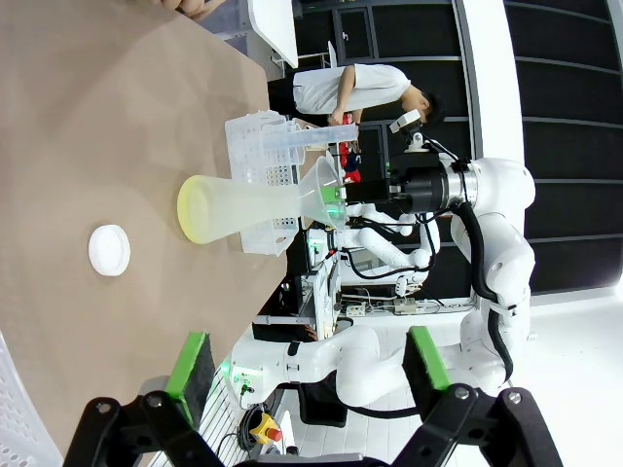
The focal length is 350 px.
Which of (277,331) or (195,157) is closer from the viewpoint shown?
(195,157)

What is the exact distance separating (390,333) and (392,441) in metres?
1.977

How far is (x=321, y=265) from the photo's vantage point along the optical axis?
83.08 inches

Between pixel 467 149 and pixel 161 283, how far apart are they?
460.7 centimetres

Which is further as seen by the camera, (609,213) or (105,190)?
(609,213)

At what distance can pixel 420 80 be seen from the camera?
13.238 ft

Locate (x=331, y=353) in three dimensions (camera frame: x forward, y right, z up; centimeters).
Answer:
(88.2, 5.5, -29.5)

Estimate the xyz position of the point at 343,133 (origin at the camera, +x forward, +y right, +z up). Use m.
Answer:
(0.665, 0.064, 0.207)

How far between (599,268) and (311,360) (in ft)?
18.562

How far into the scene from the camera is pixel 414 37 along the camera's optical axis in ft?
12.519

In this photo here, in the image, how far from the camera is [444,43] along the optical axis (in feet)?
12.338

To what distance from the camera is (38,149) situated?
23.4 cm

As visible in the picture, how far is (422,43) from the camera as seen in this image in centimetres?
381.6

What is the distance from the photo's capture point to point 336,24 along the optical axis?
392.5cm

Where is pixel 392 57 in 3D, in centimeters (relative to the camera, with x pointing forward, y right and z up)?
(396.0, 104.2, 229.9)

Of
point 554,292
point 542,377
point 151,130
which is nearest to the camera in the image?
point 151,130

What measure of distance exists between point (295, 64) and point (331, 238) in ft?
3.506

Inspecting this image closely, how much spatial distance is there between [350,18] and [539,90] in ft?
8.675

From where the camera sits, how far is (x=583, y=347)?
3.378m

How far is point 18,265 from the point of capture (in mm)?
213

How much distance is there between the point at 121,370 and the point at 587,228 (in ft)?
18.701

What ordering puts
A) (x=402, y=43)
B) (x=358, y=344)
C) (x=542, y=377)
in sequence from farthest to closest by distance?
(x=402, y=43)
(x=542, y=377)
(x=358, y=344)

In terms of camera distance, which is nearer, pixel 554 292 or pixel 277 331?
pixel 277 331
